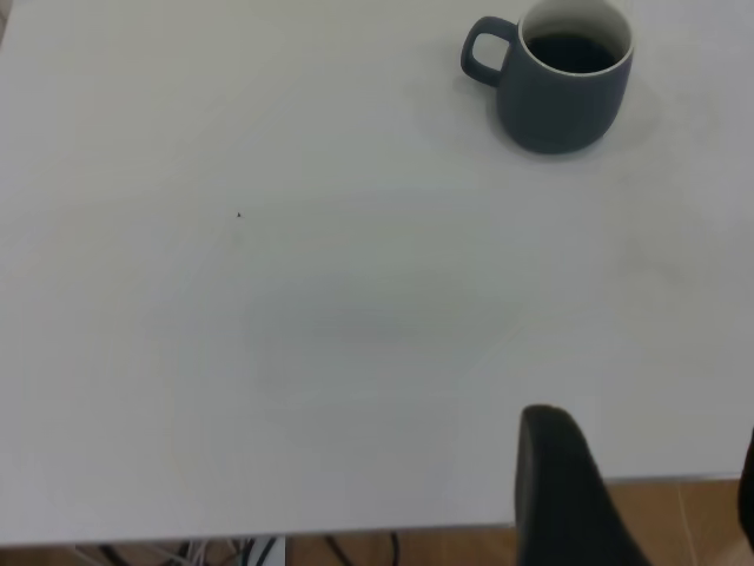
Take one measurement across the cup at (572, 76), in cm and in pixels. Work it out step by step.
Actual span: about 12.6 cm
Edge pixels: (469, 76), (628, 76)
Apparent span = 628 - 469 = 159 px
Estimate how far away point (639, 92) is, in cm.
58.9
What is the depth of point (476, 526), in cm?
45.3
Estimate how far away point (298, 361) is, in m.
0.499
